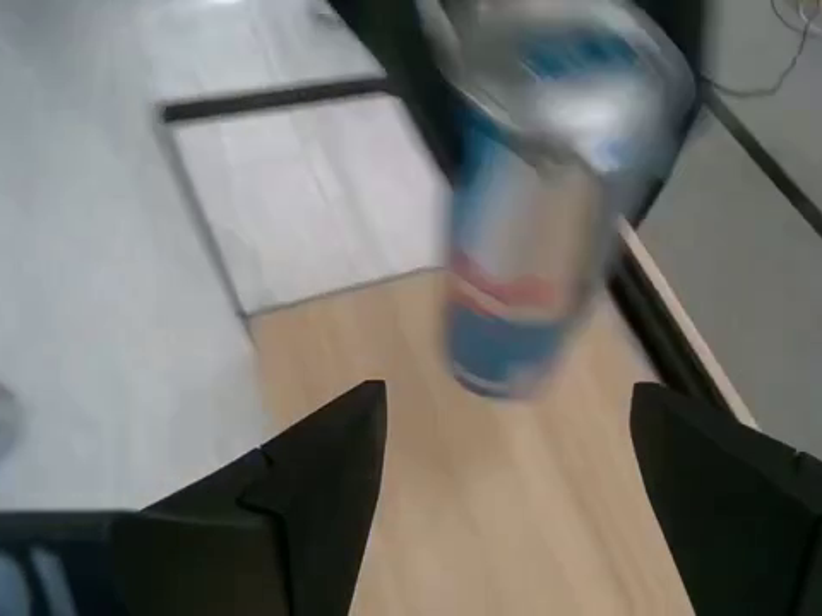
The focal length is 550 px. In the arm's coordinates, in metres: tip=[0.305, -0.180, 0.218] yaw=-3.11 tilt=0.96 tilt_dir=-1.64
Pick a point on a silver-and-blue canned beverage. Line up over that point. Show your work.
Silver-and-blue canned beverage: at (569, 76)
Where the gripper would land: (430, 558)
Offset right in the picture ≈ 0.008 m
Offset up in the picture ≈ 0.060 m
Picture right, in the arm's axes = (cos(yaw), sin(yaw)) = (cos(-3.11), sin(-3.11)) = (-1.000, -0.032)
Picture up, in the arm's axes = (-sin(yaw), cos(yaw)) = (0.032, -1.000)
Move = offset right × picture right + offset up × picture up = 0.008 × (-1.000, -0.032) + 0.060 × (0.032, -1.000) = (-0.006, -0.060) m
New position = tip + move = (0.305, -0.180) + (-0.006, -0.060) = (0.299, -0.240) m
Distance to move = √((-0.006)² + (-0.060)²) = 0.060 m
Lined up before the move (within 0.02 m)? 0.060 ≥ 0.02, so no
